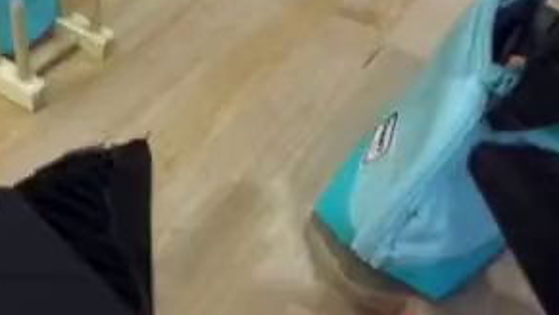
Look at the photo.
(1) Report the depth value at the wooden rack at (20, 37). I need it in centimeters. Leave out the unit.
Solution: 38.0
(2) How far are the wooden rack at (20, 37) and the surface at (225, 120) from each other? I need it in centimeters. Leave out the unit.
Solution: 13.4
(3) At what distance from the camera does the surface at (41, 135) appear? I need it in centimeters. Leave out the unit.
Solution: 39.6
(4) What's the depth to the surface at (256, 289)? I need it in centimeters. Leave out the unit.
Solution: 35.3
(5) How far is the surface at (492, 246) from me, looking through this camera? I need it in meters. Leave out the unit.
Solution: 0.374
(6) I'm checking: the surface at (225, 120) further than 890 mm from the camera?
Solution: No.
